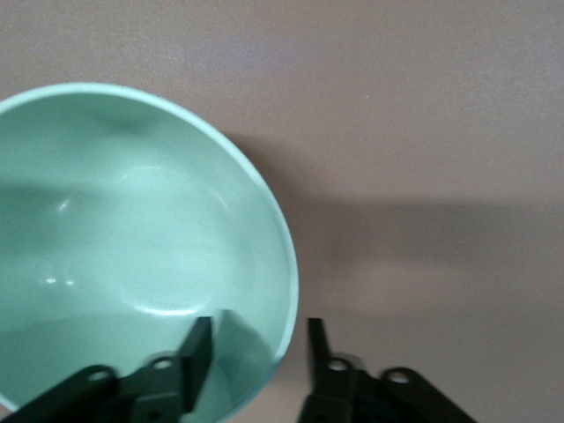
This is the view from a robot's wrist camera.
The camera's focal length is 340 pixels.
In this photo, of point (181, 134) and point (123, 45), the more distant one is point (123, 45).
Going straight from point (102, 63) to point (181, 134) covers 6.7 cm.
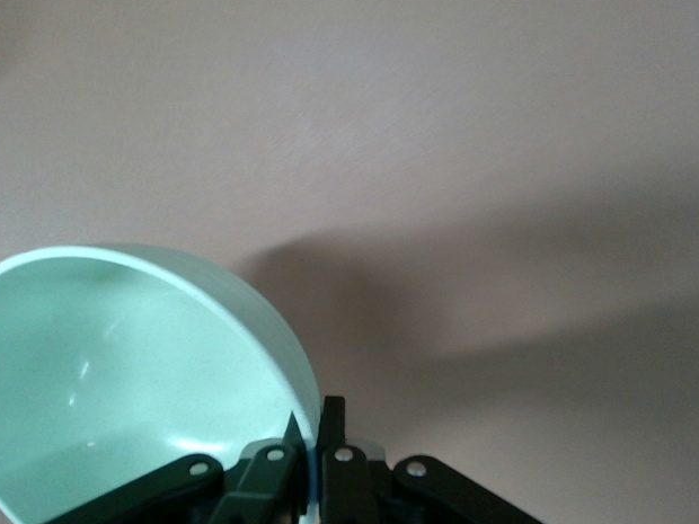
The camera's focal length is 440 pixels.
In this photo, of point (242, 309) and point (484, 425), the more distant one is point (484, 425).
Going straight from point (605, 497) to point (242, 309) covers 20.3 cm.
